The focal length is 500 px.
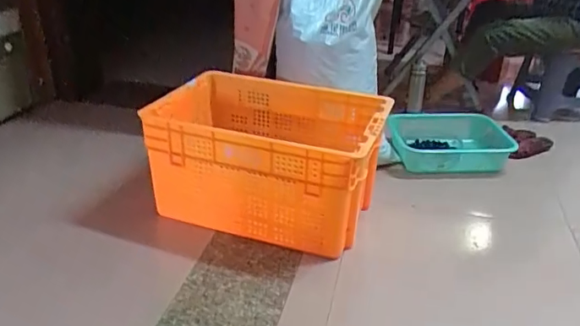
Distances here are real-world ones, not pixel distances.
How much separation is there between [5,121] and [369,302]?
148.7 cm

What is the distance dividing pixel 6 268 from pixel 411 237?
1.328m

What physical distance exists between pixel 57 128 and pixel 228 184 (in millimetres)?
916

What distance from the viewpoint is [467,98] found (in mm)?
2265

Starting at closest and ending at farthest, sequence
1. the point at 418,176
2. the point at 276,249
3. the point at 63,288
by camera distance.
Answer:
the point at 276,249 → the point at 63,288 → the point at 418,176

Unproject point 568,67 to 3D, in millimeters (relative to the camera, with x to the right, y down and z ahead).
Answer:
(1298, -447, 2347)

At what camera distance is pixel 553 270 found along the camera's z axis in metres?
1.583

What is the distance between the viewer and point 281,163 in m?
1.204

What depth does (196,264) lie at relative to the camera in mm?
1283

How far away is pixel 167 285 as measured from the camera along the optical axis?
1.387 metres

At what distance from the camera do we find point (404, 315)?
1860mm

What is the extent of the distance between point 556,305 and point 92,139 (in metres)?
1.672

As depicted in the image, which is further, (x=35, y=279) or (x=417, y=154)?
(x=417, y=154)

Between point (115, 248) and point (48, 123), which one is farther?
point (48, 123)

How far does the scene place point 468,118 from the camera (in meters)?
1.997

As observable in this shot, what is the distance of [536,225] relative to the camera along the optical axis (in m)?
1.575

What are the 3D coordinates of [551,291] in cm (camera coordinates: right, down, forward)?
(82.8, 40.8, 159.3)

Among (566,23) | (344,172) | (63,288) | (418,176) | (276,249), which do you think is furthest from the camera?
(566,23)

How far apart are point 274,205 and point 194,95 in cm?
50.0

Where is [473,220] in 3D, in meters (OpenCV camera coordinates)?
(0.602, 0.187, 1.649)

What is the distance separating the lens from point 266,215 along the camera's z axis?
132.1 centimetres

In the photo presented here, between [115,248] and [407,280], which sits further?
[407,280]

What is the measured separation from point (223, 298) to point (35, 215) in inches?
32.88
